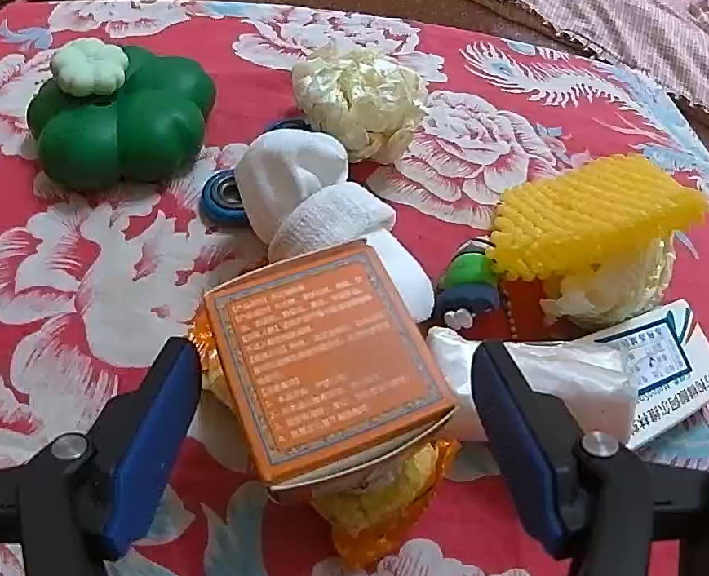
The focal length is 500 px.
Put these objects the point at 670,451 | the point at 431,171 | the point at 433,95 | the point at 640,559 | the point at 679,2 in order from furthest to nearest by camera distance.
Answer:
the point at 679,2 > the point at 433,95 > the point at 431,171 > the point at 670,451 > the point at 640,559

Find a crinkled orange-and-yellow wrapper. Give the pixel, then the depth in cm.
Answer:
(381, 502), 13.7 cm

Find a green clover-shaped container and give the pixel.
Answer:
[120,118]

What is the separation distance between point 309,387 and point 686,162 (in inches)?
13.41

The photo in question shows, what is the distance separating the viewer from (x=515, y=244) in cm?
17.6

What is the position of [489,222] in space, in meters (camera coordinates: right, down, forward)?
(0.065, -0.030, 0.233)

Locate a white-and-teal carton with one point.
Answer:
(666, 371)

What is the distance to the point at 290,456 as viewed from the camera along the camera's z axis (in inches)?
3.80

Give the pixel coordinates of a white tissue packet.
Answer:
(544,387)

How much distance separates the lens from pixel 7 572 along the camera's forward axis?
0.115 m

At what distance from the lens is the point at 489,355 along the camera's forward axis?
0.362 feet

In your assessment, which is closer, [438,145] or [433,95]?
[438,145]

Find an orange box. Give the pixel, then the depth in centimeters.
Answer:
(324, 355), 10.8 centimeters

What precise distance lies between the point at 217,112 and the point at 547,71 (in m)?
0.244

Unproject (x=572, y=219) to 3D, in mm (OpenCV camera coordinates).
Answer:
(81, -24, 173)

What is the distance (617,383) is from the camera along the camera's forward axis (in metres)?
0.132

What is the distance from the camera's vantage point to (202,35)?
0.282 metres

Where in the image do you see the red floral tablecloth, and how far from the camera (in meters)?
(87, 265), 0.181 meters

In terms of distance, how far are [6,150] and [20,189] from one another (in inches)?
1.34

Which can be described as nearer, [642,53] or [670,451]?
[670,451]

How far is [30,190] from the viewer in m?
0.195

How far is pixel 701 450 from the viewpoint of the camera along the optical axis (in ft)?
0.587

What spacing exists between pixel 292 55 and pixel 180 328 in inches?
7.55
